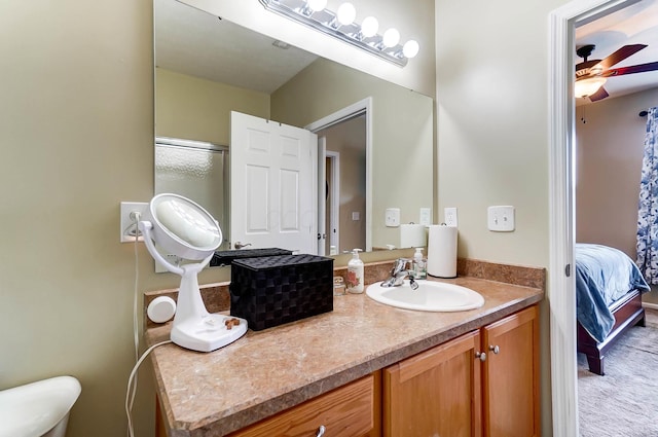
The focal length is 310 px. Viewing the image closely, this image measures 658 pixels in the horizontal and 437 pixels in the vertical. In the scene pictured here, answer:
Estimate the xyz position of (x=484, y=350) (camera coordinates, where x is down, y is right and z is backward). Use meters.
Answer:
(0.43, 0.51, -0.99)

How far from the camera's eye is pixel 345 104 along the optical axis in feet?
4.75

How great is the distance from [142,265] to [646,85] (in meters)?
5.03

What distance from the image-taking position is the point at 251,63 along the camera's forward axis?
1.13 metres

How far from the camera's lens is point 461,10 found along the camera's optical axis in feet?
5.22

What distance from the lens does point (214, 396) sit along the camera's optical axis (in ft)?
1.76

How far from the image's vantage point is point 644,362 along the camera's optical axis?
2242 mm

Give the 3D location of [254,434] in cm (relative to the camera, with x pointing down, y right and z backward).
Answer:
(38, -13, -54)

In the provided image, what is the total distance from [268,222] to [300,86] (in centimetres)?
57

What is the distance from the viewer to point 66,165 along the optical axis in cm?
79

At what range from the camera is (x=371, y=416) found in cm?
71

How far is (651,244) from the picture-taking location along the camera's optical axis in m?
3.39

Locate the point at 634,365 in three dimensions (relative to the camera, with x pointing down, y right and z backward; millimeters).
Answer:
(1058, 2202, -2199)

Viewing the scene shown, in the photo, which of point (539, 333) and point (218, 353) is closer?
point (218, 353)

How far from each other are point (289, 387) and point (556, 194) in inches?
49.8

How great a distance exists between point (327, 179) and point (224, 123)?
49 cm

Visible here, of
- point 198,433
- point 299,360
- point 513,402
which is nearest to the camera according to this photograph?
point 198,433

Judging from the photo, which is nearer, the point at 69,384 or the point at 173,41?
the point at 69,384

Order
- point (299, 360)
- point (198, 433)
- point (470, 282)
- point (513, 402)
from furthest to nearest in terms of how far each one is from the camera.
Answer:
point (470, 282) → point (513, 402) → point (299, 360) → point (198, 433)

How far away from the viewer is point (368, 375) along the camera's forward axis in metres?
0.71

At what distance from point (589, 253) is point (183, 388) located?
3.16 metres

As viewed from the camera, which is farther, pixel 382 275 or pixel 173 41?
pixel 382 275

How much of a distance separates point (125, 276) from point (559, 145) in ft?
5.29
